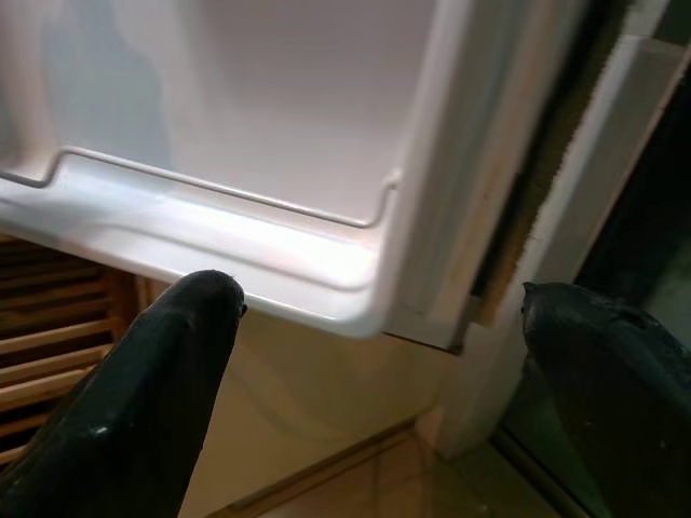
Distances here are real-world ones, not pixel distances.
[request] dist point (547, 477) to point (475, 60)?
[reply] Straight line: 92.0 centimetres.
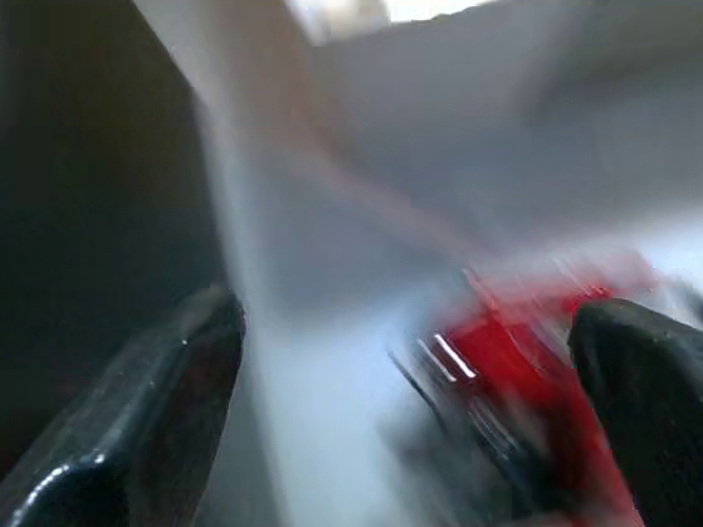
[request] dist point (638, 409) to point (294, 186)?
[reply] Straight line: 77.2 centimetres.
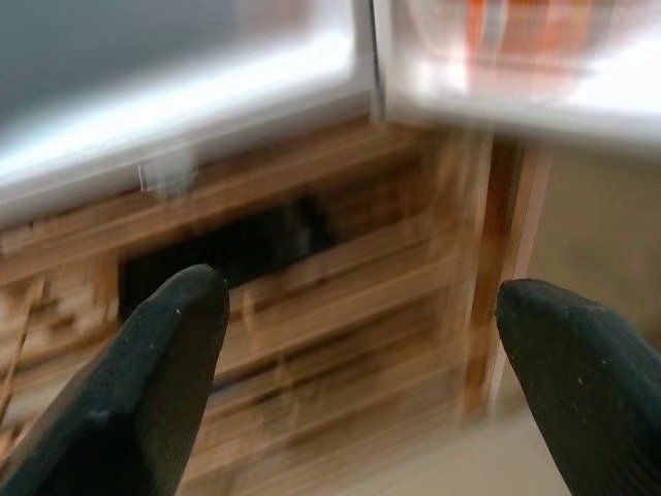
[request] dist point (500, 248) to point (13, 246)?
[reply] Straight line: 48.4 centimetres.
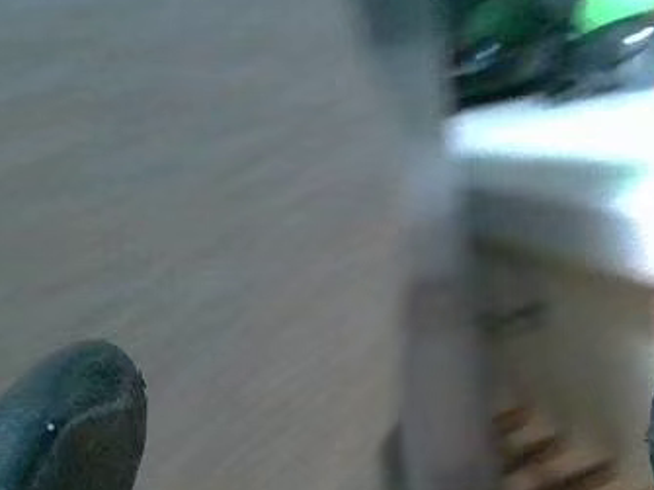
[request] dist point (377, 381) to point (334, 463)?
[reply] Straight line: 3.2 centimetres.
